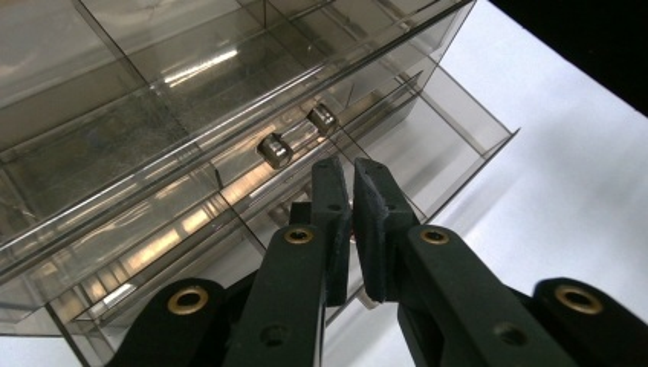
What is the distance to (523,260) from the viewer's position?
21.7 cm

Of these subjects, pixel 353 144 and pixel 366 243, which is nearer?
pixel 366 243

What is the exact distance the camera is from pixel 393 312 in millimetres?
190

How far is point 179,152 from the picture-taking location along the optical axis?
100 mm

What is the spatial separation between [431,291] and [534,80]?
1.018 ft

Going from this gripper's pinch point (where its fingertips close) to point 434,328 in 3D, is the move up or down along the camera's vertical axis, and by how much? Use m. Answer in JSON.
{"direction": "down", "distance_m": 0.029}

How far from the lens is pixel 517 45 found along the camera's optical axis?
31.6 cm

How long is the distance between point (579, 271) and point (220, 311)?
0.820ft

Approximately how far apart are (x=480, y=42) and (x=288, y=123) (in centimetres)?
26.6

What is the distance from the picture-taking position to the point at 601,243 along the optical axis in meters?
0.231

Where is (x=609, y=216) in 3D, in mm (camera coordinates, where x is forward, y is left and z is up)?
(243, -210, -24)

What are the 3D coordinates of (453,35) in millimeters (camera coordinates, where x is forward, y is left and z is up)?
(187, -73, 84)

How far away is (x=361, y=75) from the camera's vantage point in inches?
5.56

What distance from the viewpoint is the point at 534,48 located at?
1.042 feet

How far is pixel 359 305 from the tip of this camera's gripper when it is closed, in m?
0.103

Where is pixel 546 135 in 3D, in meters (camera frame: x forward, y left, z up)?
(0.270, -0.182, 0.040)

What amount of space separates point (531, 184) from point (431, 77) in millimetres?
119

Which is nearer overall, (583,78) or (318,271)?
(318,271)

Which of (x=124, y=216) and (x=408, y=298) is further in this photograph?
(x=124, y=216)

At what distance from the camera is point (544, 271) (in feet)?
0.709

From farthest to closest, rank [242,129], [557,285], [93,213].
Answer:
[242,129], [93,213], [557,285]

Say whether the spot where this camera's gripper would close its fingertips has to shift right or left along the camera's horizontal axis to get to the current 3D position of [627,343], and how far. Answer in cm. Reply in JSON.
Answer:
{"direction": "right", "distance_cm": 3.7}

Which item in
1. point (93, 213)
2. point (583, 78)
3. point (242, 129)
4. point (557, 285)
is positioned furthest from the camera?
point (583, 78)

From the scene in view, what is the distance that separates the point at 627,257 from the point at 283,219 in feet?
0.788

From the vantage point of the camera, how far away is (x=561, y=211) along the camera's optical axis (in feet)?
0.782

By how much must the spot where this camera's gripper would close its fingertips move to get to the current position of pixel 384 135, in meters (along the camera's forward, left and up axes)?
(0.132, -0.034, 0.037)

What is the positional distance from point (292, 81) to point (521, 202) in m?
0.200
